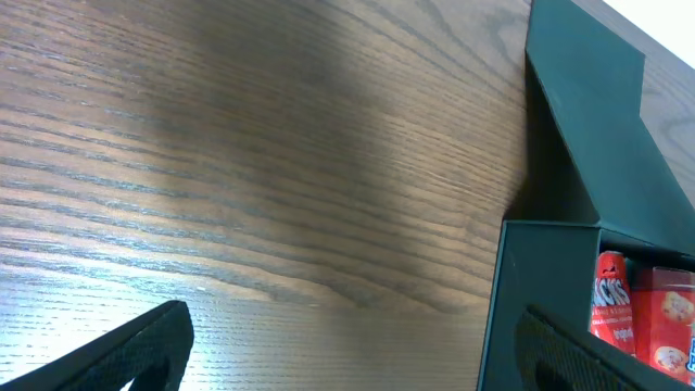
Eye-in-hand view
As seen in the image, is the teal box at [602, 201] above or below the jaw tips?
Above.
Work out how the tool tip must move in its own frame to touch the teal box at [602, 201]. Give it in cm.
18.0 cm right, 4.2 cm down and 15.2 cm forward.
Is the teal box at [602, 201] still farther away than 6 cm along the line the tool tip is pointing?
Yes.
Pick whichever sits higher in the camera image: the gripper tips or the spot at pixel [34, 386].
The gripper tips.
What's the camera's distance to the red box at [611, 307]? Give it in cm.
About 29.3 cm.
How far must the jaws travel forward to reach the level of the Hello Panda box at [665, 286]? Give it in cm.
About 15.9 cm.
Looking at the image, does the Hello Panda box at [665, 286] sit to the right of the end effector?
Yes.
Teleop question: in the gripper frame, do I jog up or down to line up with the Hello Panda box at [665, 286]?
Down.
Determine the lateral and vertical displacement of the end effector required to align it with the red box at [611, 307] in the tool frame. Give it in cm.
22.0 cm right and 14.2 cm down.
